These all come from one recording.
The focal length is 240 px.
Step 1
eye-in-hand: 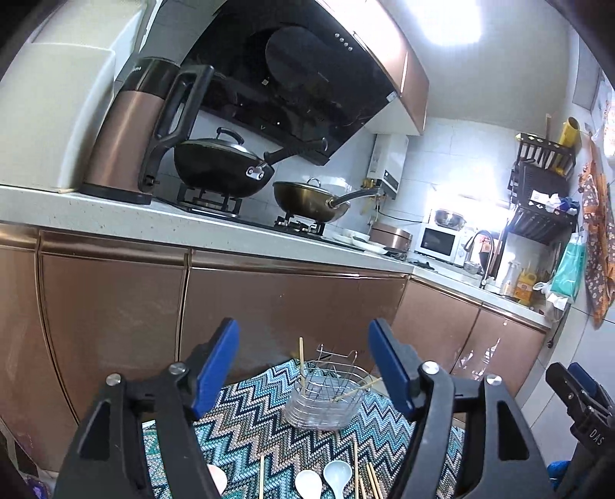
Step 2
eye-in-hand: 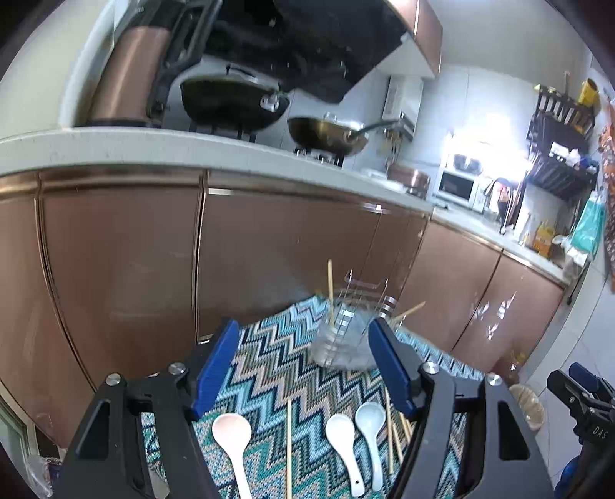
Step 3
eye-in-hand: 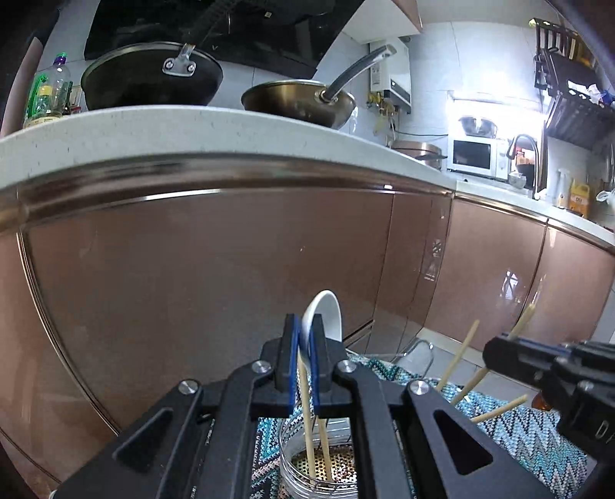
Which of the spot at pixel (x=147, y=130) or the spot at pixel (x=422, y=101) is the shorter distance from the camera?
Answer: The spot at pixel (x=147, y=130).
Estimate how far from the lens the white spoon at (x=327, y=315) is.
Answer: 126 millimetres.
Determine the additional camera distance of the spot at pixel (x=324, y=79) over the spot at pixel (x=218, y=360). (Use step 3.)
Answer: 631 millimetres.
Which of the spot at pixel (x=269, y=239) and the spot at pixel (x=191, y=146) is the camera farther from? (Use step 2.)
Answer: The spot at pixel (x=269, y=239).
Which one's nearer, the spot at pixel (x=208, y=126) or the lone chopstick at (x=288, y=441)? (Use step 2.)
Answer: The lone chopstick at (x=288, y=441).
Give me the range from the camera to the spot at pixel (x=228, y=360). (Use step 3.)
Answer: 278 millimetres.
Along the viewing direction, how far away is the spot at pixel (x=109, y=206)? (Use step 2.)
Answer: 226 millimetres.
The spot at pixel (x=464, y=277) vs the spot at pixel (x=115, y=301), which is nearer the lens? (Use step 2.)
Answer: The spot at pixel (x=115, y=301).
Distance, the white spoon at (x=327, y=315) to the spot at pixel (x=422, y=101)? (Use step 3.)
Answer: 1722 millimetres.
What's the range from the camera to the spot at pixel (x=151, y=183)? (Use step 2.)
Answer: 258 millimetres.
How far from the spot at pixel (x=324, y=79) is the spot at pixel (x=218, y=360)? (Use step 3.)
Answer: 1193 millimetres.
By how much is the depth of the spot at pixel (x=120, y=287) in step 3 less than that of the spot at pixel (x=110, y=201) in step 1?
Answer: 66 millimetres.
